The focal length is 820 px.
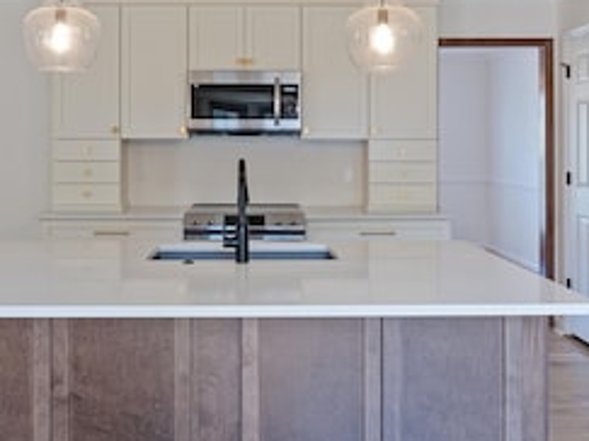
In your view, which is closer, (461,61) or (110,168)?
(110,168)

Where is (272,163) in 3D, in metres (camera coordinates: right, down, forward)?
(-0.15, -0.40, 5.59)

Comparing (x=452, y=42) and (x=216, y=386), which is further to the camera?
(x=452, y=42)

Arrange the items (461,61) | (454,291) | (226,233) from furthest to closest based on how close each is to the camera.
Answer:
(461,61)
(226,233)
(454,291)

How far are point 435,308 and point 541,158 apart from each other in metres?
3.66

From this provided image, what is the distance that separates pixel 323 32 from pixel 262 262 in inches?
92.8

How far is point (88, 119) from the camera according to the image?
5.07 meters

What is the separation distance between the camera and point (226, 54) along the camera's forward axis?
16.6 ft

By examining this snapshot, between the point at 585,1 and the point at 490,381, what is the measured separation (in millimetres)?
3343

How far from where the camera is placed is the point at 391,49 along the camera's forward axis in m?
2.98

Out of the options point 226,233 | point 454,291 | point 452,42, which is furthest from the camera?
point 452,42

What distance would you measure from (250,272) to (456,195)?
6.00 meters

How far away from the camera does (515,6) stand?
218 inches

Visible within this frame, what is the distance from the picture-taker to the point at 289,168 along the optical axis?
221 inches

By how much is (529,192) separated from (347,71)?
3.07 m

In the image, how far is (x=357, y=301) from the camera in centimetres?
238

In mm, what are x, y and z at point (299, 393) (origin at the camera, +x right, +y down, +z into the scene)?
(10, 516, 2560)

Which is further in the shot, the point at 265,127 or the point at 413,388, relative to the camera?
the point at 265,127

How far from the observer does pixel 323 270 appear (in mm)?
2963

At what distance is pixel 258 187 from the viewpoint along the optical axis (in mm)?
5591

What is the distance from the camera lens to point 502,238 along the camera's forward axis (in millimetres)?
8322

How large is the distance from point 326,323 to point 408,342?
0.26 metres

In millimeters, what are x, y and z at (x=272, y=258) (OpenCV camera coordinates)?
(-96, 149, 3468)
